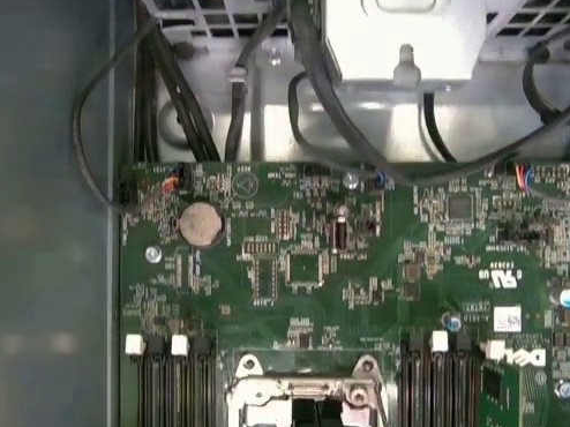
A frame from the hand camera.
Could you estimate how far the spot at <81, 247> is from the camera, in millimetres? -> approximately 189 millimetres
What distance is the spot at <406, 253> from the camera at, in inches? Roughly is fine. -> approximately 8 inches
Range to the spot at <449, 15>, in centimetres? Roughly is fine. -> approximately 14 centimetres
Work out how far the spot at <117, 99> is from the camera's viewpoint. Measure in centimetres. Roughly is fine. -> approximately 22 centimetres
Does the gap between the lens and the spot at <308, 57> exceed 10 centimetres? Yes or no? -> yes
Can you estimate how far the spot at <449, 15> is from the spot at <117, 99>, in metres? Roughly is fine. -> approximately 0.15 metres
